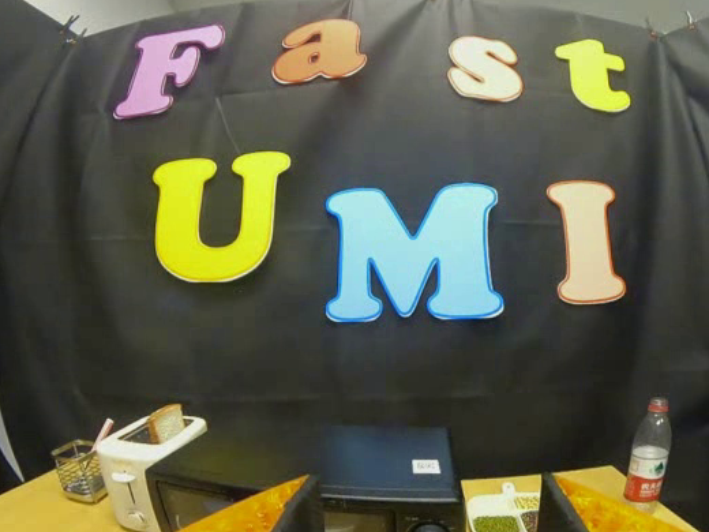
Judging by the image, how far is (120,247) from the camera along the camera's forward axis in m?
0.900

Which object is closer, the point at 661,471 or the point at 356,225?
the point at 661,471

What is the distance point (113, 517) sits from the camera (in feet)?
1.478

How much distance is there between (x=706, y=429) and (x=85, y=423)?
143.5 centimetres

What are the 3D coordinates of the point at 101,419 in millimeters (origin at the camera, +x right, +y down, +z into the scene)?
(-615, 379, 837)

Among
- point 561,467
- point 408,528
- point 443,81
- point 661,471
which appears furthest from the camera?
point 443,81

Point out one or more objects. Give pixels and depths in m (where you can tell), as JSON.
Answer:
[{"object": "white toaster", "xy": [146, 474]}, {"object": "small white dish", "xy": [503, 517], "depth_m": 0.501}, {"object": "small wire basket", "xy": [77, 471]}, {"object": "plastic bottle", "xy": [649, 453], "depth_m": 0.480}, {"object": "black toaster oven", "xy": [360, 520], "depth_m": 0.336}]

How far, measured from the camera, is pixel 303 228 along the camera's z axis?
0.889 meters

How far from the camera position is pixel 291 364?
0.843 meters

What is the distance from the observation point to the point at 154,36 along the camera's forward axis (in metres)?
1.007

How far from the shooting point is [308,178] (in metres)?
0.909

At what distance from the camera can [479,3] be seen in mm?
982

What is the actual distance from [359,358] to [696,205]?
2.781 feet

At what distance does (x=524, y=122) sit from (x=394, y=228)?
423 mm

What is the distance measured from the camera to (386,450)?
0.472m

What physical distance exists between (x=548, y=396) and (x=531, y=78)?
2.822ft

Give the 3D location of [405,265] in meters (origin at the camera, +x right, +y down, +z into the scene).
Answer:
(0.100, -0.002, 0.861)

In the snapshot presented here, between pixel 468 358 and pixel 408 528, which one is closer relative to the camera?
pixel 408 528
